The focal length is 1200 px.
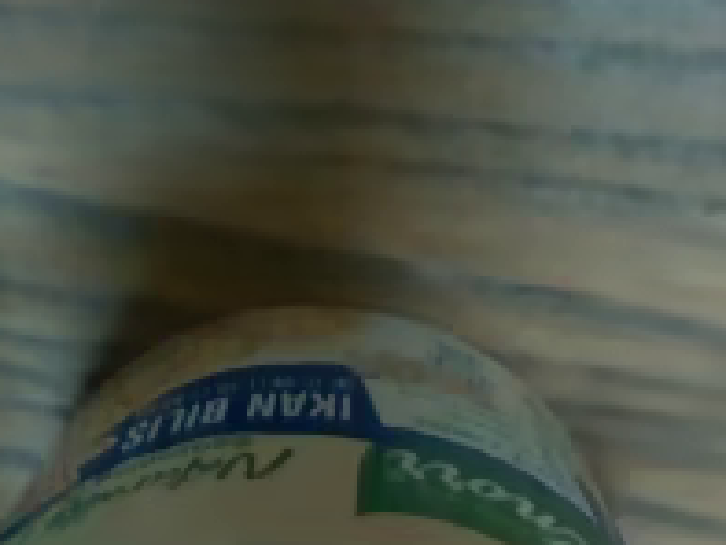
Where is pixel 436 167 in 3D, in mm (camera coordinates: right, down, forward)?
(8, -11, 129)

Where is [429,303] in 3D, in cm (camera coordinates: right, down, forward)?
(0.7, 0.4, 13.2)

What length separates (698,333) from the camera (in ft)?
0.437

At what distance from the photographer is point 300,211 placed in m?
0.130

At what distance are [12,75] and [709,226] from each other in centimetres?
7.5

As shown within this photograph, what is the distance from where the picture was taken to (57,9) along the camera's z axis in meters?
0.125

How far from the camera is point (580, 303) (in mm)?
132

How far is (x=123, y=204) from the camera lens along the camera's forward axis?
5.10 inches

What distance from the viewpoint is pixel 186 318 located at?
133 millimetres

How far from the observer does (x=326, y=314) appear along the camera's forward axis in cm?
12.8

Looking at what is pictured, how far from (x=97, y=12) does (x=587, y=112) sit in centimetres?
5.1

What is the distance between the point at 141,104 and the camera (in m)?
0.127

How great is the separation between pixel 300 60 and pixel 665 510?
0.066 meters

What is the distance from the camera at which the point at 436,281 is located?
0.432 ft

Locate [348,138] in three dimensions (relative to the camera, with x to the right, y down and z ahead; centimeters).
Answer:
(-0.2, -1.4, 12.8)
